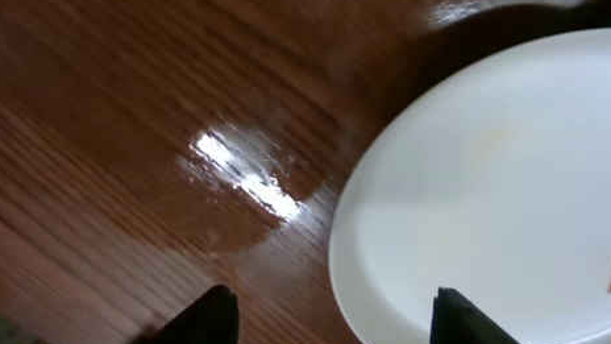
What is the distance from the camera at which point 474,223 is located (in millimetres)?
202

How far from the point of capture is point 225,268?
0.815 feet

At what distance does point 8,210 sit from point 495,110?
0.886 feet

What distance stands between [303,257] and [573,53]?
16.0 cm

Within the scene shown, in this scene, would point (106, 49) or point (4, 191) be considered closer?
point (106, 49)

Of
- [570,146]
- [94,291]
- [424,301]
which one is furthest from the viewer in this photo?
[94,291]

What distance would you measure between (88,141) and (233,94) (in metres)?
0.09

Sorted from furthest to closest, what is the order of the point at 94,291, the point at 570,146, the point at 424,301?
the point at 94,291, the point at 424,301, the point at 570,146

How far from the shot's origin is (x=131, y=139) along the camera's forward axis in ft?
0.73

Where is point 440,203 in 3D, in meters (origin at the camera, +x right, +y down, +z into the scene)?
(0.064, 0.015, 0.201)

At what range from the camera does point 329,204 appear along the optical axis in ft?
0.72

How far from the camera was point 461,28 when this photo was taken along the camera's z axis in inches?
6.81

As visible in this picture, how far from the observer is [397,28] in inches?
6.99

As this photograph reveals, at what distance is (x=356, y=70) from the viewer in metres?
0.19

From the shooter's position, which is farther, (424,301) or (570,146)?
(424,301)

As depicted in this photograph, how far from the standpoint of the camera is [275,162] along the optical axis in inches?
8.44

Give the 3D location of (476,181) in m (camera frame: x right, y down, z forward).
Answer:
(0.079, 0.004, 0.193)

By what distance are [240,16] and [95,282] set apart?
18.8 cm

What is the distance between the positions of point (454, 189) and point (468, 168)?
1.2cm

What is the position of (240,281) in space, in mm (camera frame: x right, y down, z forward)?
(-37, 62, 251)

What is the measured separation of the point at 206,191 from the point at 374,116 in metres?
0.10

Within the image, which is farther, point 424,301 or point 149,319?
point 149,319

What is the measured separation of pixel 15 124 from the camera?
23.3cm
